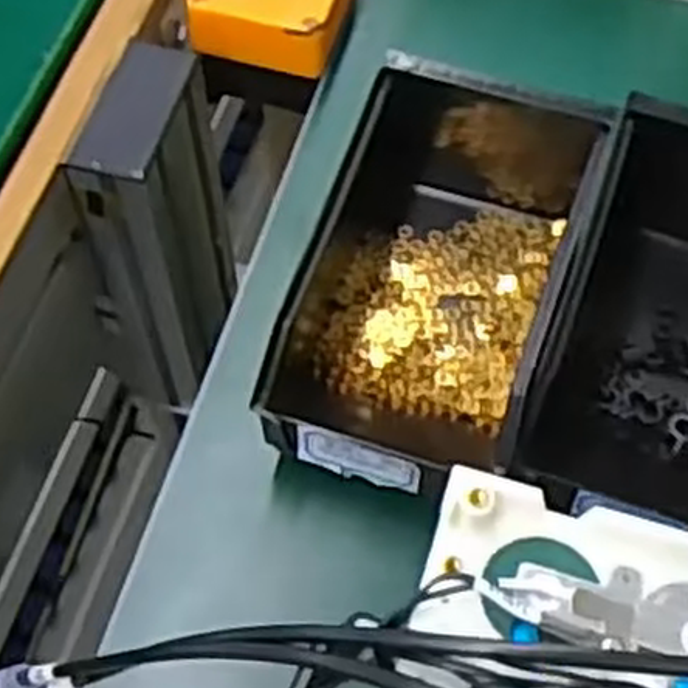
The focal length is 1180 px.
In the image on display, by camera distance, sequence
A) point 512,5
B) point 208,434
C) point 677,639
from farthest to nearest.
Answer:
point 512,5 > point 208,434 > point 677,639

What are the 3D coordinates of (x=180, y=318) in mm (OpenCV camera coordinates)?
(-90, -14, 643)

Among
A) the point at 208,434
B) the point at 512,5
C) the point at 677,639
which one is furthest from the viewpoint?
the point at 512,5

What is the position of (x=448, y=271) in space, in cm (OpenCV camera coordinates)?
(4.8, -3.3, 54.5)

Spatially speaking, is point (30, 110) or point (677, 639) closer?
point (677, 639)

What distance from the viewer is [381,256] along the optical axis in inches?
21.63

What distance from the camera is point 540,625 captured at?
317 millimetres

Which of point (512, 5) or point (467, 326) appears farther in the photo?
point (512, 5)

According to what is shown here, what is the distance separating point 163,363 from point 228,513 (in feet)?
0.684

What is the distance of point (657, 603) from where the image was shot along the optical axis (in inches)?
12.62

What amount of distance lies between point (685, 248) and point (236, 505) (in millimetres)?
244

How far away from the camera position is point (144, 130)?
55.2 centimetres

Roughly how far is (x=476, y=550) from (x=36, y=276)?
0.296m

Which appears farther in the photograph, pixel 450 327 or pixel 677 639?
pixel 450 327

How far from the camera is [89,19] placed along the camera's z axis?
0.584m

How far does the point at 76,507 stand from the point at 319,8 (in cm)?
44.5

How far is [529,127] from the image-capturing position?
538 mm

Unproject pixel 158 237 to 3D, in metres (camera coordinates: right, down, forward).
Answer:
(-0.093, -0.053, 0.587)

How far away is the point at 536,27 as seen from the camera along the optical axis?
0.635 m

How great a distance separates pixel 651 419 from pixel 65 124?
0.978ft

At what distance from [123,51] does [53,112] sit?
49 millimetres

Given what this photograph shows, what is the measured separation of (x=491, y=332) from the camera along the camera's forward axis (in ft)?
1.734

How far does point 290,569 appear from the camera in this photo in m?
0.493
